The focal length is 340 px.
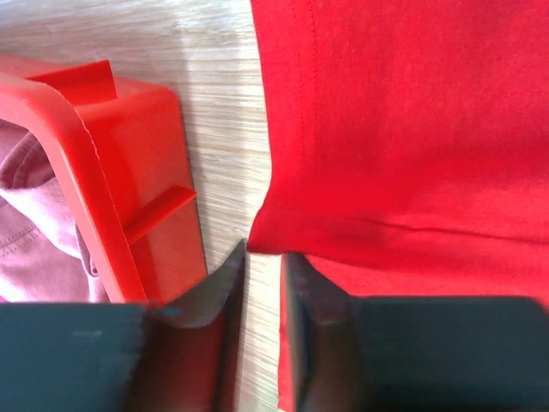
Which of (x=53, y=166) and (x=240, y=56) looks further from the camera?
(x=240, y=56)

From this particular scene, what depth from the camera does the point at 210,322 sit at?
2.45 inches

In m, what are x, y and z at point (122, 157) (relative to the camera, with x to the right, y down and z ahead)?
(-0.071, -0.023, 0.155)

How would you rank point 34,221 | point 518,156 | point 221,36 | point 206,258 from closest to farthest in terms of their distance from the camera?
1. point 518,156
2. point 221,36
3. point 34,221
4. point 206,258

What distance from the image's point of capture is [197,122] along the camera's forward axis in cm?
18.6

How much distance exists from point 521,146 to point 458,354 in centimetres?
10.4

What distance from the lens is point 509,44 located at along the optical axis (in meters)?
0.097

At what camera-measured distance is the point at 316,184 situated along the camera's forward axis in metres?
0.152

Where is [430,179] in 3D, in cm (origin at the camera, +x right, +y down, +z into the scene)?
(5.8, -1.1, 12.6)

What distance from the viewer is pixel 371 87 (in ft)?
0.399

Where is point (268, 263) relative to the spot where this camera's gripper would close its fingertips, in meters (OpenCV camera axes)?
(-0.001, 0.018, 0.068)

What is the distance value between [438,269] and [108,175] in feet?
0.490

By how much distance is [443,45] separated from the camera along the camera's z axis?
0.343 feet

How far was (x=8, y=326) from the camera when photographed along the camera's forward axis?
3.2 centimetres

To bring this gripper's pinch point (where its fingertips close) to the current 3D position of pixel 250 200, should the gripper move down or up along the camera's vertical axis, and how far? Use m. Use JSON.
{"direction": "up", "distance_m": 0.023}

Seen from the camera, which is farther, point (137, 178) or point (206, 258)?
point (206, 258)

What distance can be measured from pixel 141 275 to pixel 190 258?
0.160 feet

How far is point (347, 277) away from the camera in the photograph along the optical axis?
0.540 feet

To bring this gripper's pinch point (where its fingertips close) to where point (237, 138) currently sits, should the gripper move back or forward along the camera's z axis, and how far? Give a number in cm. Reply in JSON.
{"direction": "forward", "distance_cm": 2.8}

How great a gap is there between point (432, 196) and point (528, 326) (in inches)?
4.02

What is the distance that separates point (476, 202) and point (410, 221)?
2.6cm

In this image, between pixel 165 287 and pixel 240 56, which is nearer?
pixel 240 56

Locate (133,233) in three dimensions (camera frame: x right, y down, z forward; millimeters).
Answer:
(-70, 13, 165)

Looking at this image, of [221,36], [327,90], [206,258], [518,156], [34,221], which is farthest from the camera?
[206,258]

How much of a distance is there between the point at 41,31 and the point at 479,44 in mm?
252

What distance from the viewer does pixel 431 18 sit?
0.103m

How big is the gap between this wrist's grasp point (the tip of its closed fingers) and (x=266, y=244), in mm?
17
